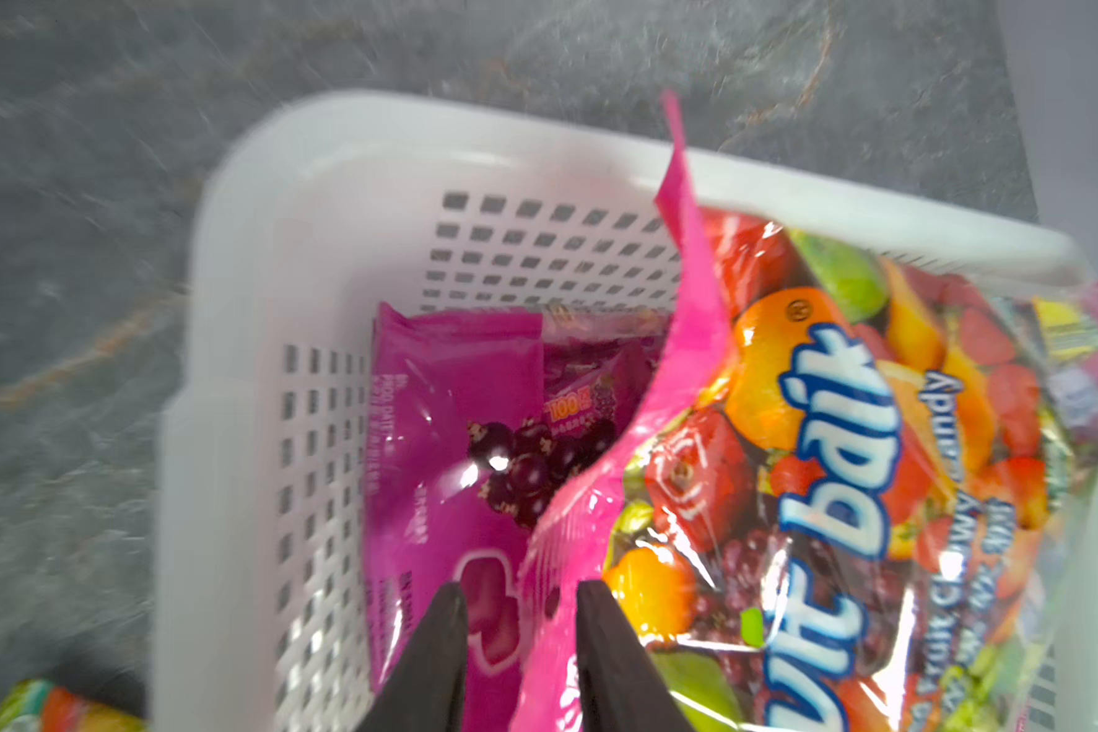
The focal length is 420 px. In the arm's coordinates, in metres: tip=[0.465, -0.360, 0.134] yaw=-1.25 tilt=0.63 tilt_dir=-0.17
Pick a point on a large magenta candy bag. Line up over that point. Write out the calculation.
Large magenta candy bag: pixel (818, 450)
Spot straight below the gripper: (476, 546)
Error right in the picture ≈ 0.097 m
Error up in the picture ≈ 0.028 m
Picture right, in the arm's axes = (cos(yaw), sin(yaw)) = (cos(-1.25), sin(-1.25)) = (0.315, -0.949)
Picture up, in the arm's axes = (-sin(yaw), cos(yaw)) = (0.949, 0.315)
Move = error right * picture right + error up * picture up = 0.097 * (0.315, -0.949) + 0.028 * (0.949, 0.315) = (0.057, -0.083) m
Goal = tip + move = (0.465, -0.360) + (0.057, -0.083) = (0.522, -0.443) m
Length of the move = sqrt(0.057^2 + (-0.083)^2) = 0.101 m
Lined up to begin with (within 0.02 m)? 0.101 >= 0.02, so no
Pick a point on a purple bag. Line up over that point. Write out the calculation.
Purple bag: pixel (444, 411)
Spot straight below the gripper: (476, 546)
Error right in the picture ≈ -0.012 m
Error up in the picture ≈ 0.040 m
Picture right, in the arm's axes = (cos(yaw), sin(yaw)) = (cos(-1.25), sin(-1.25)) = (0.315, -0.949)
Picture up, in the arm's axes = (-sin(yaw), cos(yaw)) = (0.949, 0.315)
Move = error right * picture right + error up * picture up = -0.012 * (0.315, -0.949) + 0.040 * (0.949, 0.315) = (0.034, 0.024) m
Goal = tip + move = (0.465, -0.360) + (0.034, 0.024) = (0.499, -0.336) m
Length of the move = sqrt(0.034^2 + 0.024^2) = 0.042 m
Lined up to begin with (within 0.02 m)? 0.042 >= 0.02, so no
